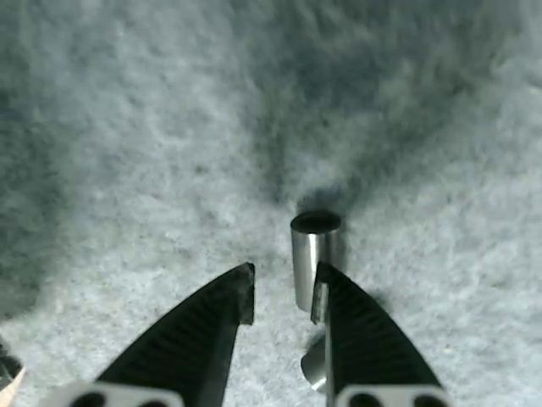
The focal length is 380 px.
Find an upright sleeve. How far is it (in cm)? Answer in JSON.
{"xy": [315, 249], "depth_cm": 13.3}
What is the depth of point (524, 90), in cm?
12.8
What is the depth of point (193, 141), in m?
0.127
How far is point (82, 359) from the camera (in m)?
0.158
